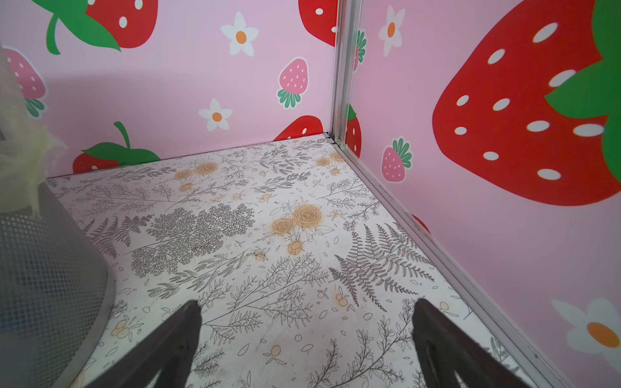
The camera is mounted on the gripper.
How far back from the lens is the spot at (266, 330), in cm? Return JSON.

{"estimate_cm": 21}

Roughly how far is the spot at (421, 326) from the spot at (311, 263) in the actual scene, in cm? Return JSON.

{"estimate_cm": 19}

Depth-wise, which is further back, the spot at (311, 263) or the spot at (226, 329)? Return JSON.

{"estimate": "spot at (311, 263)"}

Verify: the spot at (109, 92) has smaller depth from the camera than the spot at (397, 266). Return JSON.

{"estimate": false}

